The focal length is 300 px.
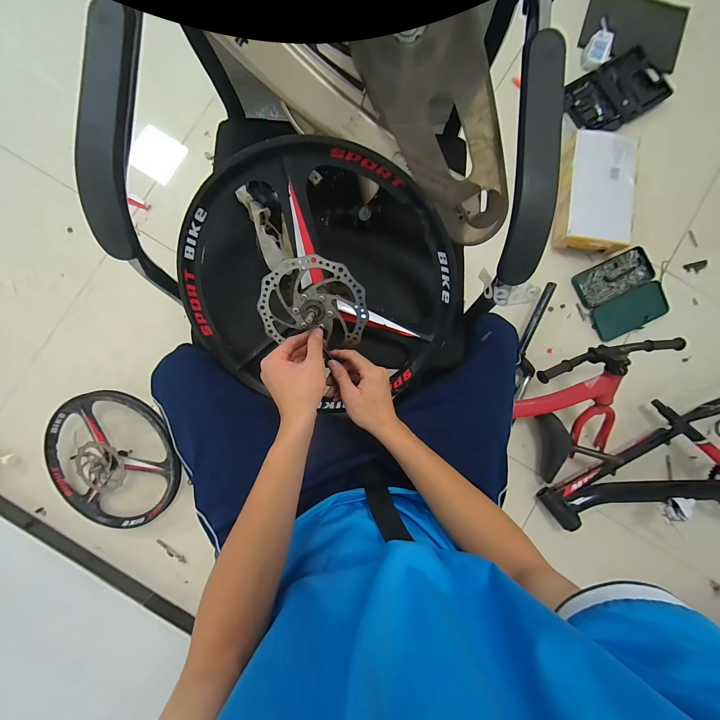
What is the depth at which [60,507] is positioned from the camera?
0.95 meters

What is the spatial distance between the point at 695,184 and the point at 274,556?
1726 mm

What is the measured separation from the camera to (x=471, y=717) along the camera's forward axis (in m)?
0.19

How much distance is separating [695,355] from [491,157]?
4.348ft

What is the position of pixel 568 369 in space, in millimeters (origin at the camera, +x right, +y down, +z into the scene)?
(535, 25, 775)

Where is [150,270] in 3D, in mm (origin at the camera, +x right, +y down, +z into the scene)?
(-300, -129, 435)

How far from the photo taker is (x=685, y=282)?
98.6 cm

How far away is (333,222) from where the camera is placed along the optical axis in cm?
53.4

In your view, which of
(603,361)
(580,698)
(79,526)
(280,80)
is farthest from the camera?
(79,526)

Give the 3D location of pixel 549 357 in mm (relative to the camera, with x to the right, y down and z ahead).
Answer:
(622, -10, 992)

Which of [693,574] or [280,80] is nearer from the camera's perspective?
[280,80]

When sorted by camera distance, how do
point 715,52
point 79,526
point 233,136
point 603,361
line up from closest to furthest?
point 233,136
point 603,361
point 79,526
point 715,52

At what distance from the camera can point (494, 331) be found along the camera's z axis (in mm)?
551

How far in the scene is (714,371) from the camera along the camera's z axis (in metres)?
1.09

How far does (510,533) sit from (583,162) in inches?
47.15

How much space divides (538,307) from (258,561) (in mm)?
977

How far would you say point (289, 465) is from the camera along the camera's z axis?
34.7cm

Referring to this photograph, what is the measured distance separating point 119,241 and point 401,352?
417 mm

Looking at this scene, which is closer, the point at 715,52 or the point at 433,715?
the point at 433,715

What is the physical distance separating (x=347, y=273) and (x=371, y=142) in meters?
0.19

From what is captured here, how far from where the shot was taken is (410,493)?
0.44 m

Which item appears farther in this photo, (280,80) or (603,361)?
(603,361)

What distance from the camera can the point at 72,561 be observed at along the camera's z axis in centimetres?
88.0
